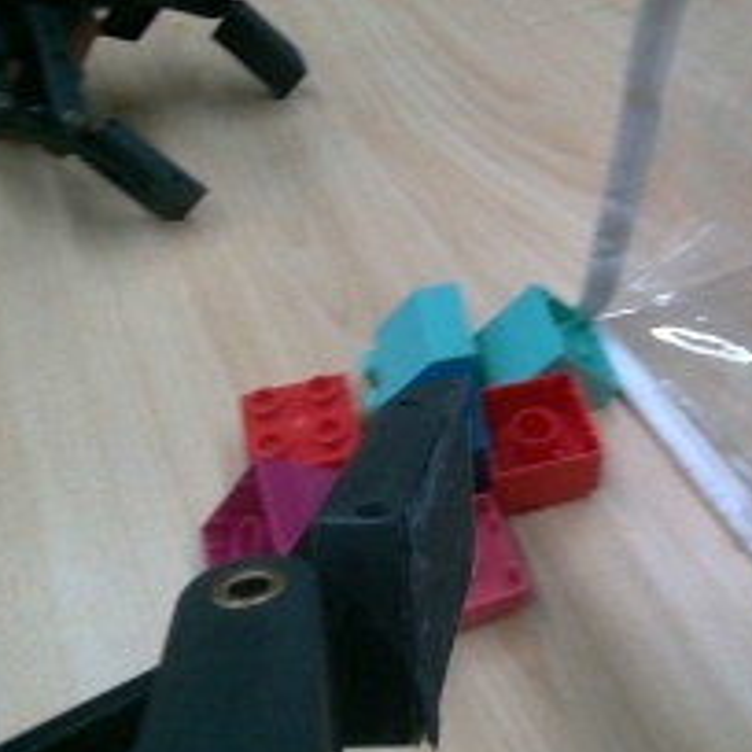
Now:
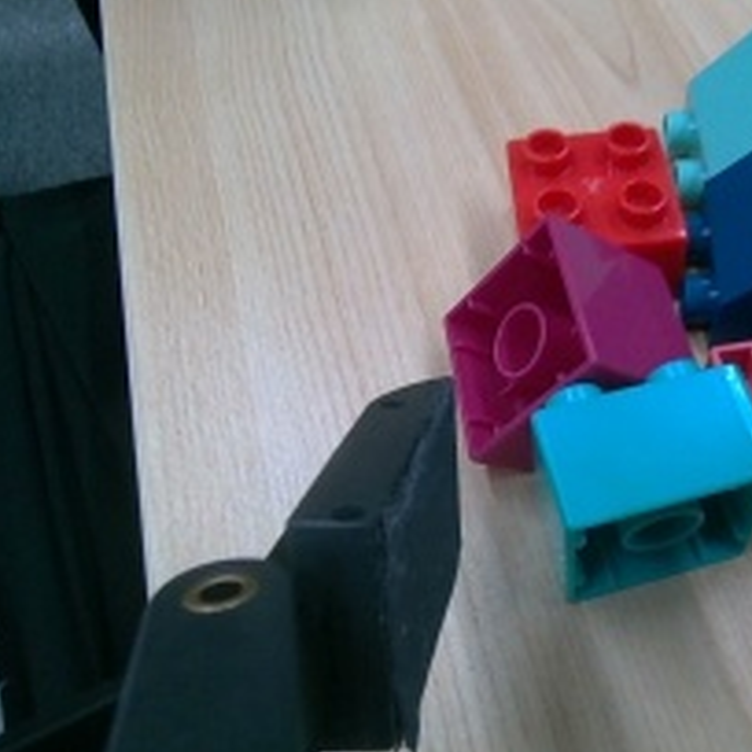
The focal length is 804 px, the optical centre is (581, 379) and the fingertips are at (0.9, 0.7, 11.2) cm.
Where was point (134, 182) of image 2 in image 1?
out of view
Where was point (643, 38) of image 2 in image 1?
[355, 289]
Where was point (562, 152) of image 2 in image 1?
[274, 404]
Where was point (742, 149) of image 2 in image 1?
[400, 383]
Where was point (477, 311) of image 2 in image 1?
[220, 523]
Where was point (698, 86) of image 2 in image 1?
[381, 333]
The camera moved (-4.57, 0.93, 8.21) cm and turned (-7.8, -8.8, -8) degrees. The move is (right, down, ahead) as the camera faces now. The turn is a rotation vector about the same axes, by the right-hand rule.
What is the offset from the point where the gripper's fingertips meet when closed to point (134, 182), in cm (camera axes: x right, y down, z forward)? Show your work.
In image 1: out of view, so can't triangulate
Estimated depth ≈ 18.1 cm
Right of the camera = (x - centre x) * depth / focal length = (134 - 581) * 18.1 / 804 = -10.1 cm
Down from the camera = (y - centre y) * depth / focal length = (182 - 379) * 18.1 / 804 = -4.4 cm
From the fingertips = (right, down, depth) - fingertips = (-10.1, -4.4, 18.1) - (0.9, 0.7, 11.2) = (-11.0, -5.1, 6.9) cm
Between the fingers? no
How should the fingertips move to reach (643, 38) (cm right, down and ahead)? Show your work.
In image 1: (355, 289)
Lens distortion: small
Corrected for the turn = (355, 289) rotated by (7.8, 8.8, 8) degrees = (501, 158)
Shift in x = 501 - 643 = -142 px
Pixels from centre = 501 - 581 = -80 px
Depth = (focal length * move right - pixels from centre * move ahead) / shift = (804 * (-4.57) - (-80) * 8.21) / (-142) = (-3674.28 - (-656.8)) / (-142) = -3017.48 / (-142) = 21.2 cm
Right of the camera = (x - centre x) * depth / focal length = (643 - 581) * 21.2 / 804 = 1.6 cm
Down from the camera = (y - centre y) * depth / focal length = (38 - 379) * 21.2 / 804 = -9.0 cm
From the fingertips = (right, down, depth) - fingertips = (1.6, -9.0, 21.2) - (0.9, 0.7, 11.2) = (0.7, -9.7, 10.0) cm
Between the fingers? no
